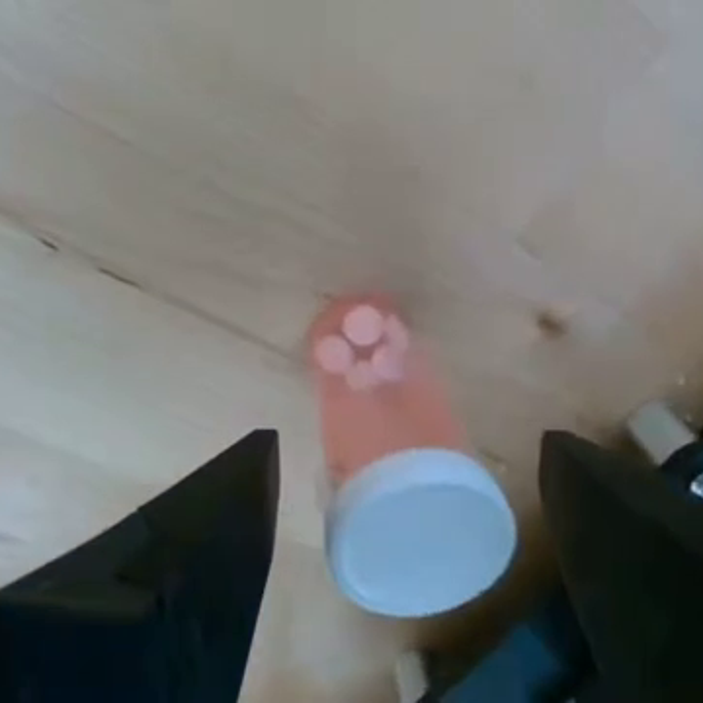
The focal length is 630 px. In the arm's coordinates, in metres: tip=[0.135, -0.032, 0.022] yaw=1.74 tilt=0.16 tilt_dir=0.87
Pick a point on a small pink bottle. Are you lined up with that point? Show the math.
Small pink bottle: pixel (420, 516)
Where the gripper would land: (418, 459)
Offset right in the picture ≈ -0.004 m
Offset up in the picture ≈ 0.007 m (measured in the arm's xy plane; from this camera angle, the point appears below the landing spot)
Picture right, in the arm's axes = (cos(yaw), sin(yaw)) = (cos(1.74), sin(1.74)) = (-0.168, 0.986)
Picture up, in the arm's axes = (-sin(yaw), cos(yaw)) = (-0.986, -0.168)
Move = offset right × picture right + offset up × picture up = -0.004 × (-0.168, 0.986) + 0.007 × (-0.986, -0.168) = (-0.006, -0.005) m
New position = tip + move = (0.135, -0.032) + (-0.006, -0.005) = (0.129, -0.037) m
Length of the move = √((-0.006)² + (-0.005)²) = 0.008 m
Lined up (within 0.02 m)? 0.008 < 0.02, so yes
